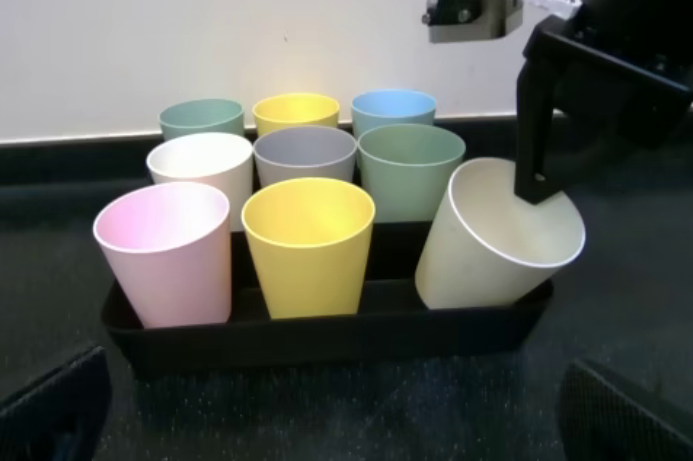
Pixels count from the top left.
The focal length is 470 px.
Operator: In OpenGL-style texture coordinates with v = 0 at the bottom of the image, which has the greater v, the pink cup at (x=163, y=249) or the white cup at (x=200, y=162)? Return JSON.
Robot: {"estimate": "the white cup"}
Operator: In standard image coordinates, is the x value of the pink cup at (x=163, y=249) less than half the image width? Return JSON.
Robot: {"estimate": "yes"}
Operator: Making a collage where they overlap and the real depth order is kept, which of the pink cup at (x=163, y=249) or the white cup at (x=200, y=162) goes in front? Return JSON.
Robot: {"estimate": "the pink cup"}
Operator: If a lamp at the camera lit two equally pale objects, which would get less light, the pink cup at (x=163, y=249) or the white cup at (x=200, y=162)? Return JSON.
Robot: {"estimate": "the white cup"}
